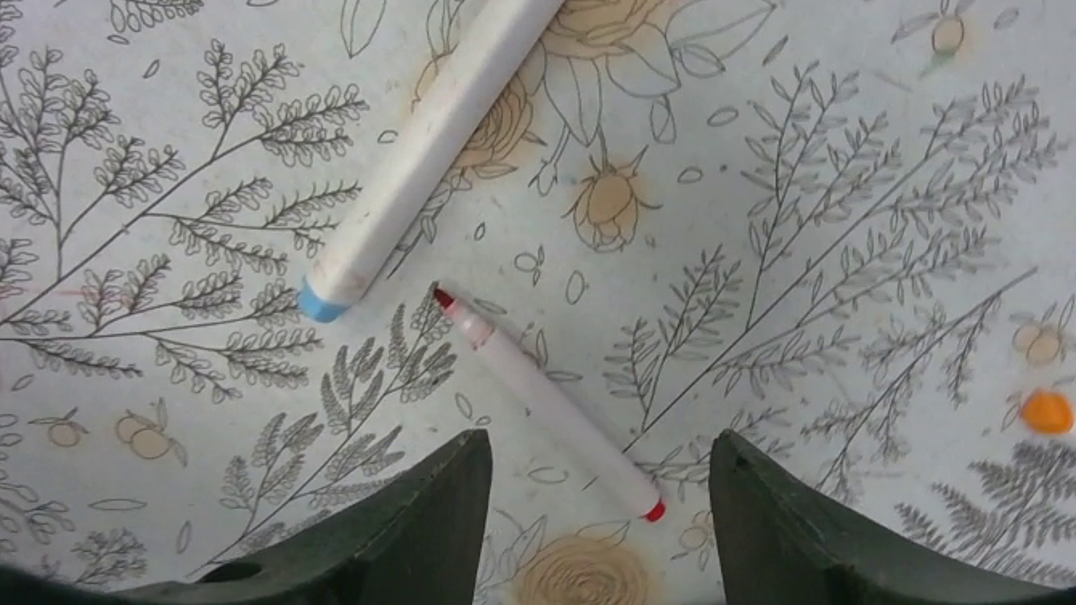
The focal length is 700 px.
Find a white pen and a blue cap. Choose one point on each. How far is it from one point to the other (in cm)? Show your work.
White pen: at (500, 353), depth ≈ 17.4 cm
Blue cap: at (320, 310), depth ≈ 16.0 cm
Difference across the image ≈ 4.1 cm
Depth difference = 17.4 - 16.0 = 1.4 cm
Straight-line distance = sqrt(difference across the image^2 + depth difference^2) = sqrt(4.1^2 + 1.4^2) = 4.3 cm
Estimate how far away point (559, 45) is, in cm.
15.6
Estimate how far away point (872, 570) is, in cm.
7.4
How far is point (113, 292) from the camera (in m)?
0.165
